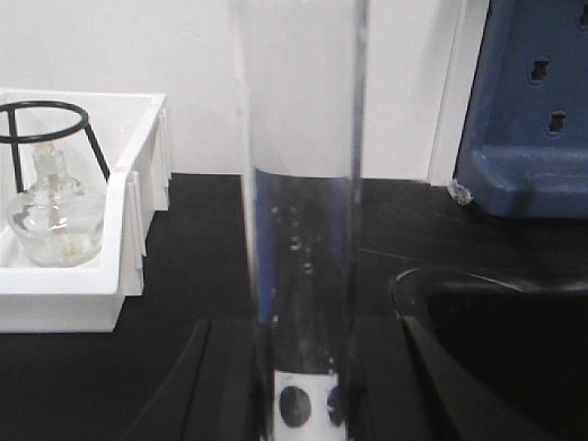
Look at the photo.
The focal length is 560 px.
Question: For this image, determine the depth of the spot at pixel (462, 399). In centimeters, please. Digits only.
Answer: 8.3

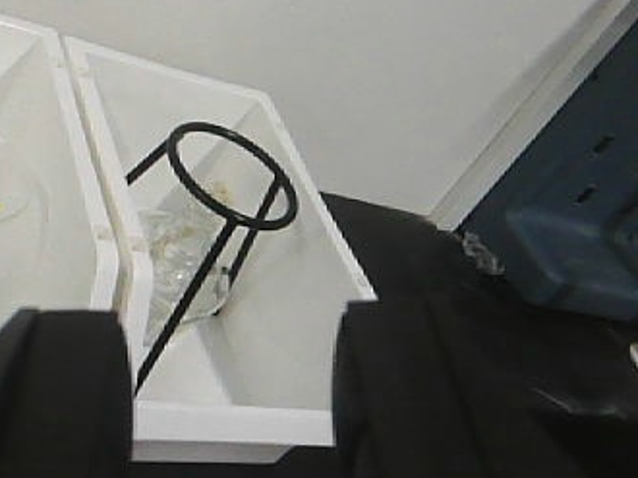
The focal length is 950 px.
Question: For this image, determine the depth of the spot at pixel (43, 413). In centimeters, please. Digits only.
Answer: 9.2

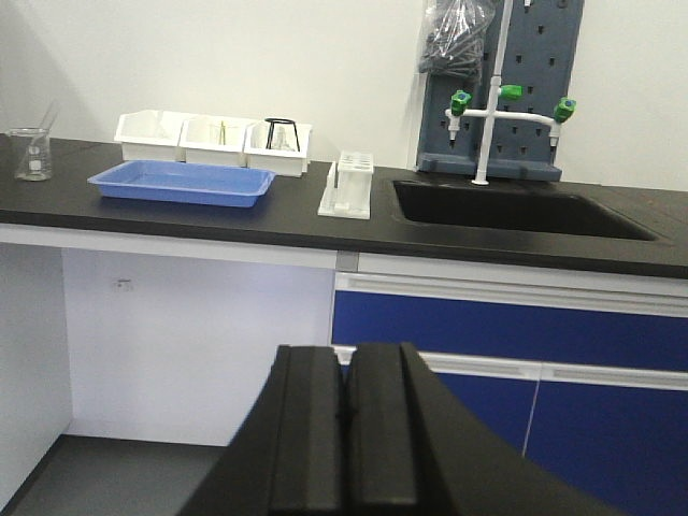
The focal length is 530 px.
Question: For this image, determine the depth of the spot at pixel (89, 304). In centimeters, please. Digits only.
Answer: 135.0

